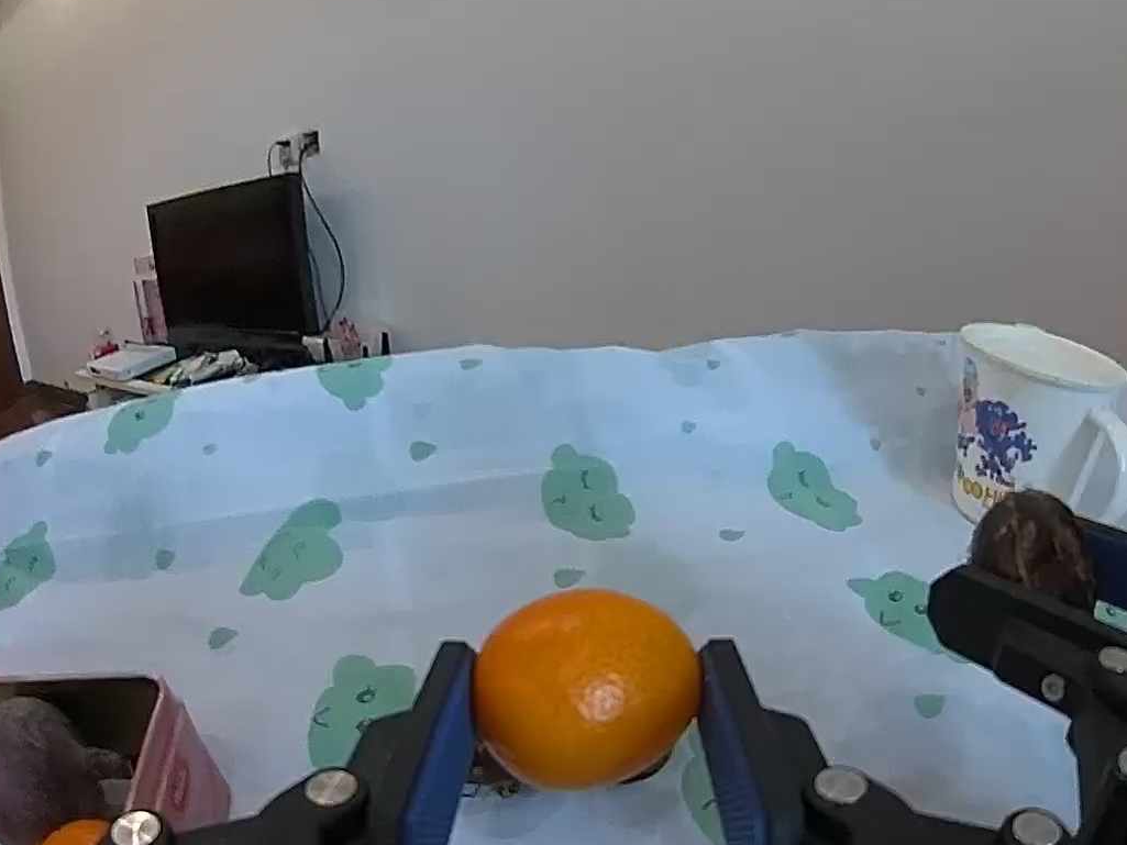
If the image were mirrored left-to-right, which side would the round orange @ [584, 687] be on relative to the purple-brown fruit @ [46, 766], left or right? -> left
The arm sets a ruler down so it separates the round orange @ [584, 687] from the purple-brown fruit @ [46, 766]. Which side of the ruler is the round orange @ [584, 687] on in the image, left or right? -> right
